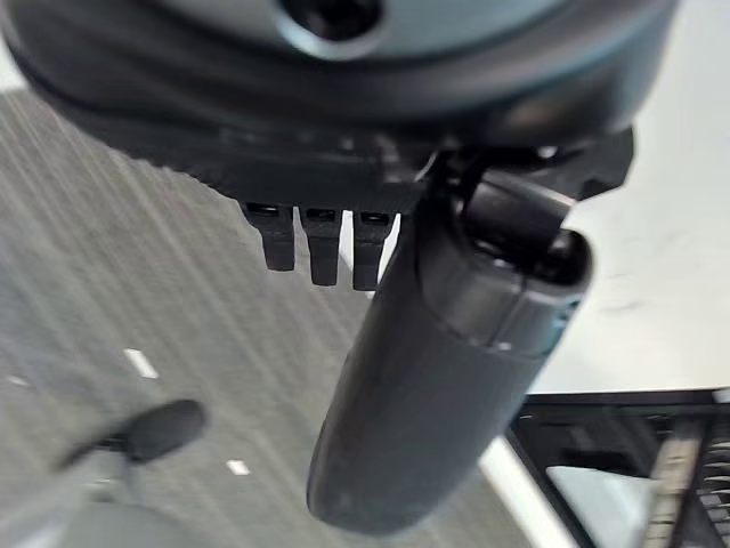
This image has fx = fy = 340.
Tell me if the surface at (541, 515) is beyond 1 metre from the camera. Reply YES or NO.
NO
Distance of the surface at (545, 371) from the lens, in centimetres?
About 50.7 centimetres.
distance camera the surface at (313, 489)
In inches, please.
That's 3.8 inches.
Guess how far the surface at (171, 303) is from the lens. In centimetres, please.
Depth: 57.0 centimetres.
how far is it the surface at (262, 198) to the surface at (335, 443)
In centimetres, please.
Looks like 6.0 centimetres.
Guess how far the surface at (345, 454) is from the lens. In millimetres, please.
79 millimetres.
